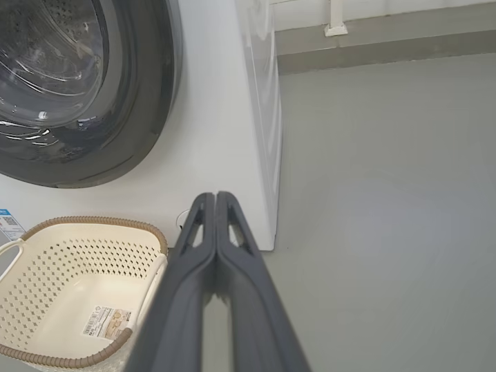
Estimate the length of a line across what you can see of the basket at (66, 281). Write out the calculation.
Actual size ≈ 22.5 cm
Edges: (31, 365), (93, 217)
Apparent size = √((93 − 31)² + (365 − 217)²) = 160 px
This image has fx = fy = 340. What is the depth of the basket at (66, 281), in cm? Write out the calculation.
Depth = focal length × actual size ÷ apparent size = 340 × 22.5 ÷ 160 = 47.8 cm
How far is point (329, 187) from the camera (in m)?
0.686
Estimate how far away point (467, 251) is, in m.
0.507
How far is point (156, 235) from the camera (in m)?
0.496
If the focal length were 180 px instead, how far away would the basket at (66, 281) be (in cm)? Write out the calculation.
Depth = focal length × actual size ÷ apparent size = 180 × 22.5 ÷ 160 = 25.3 cm
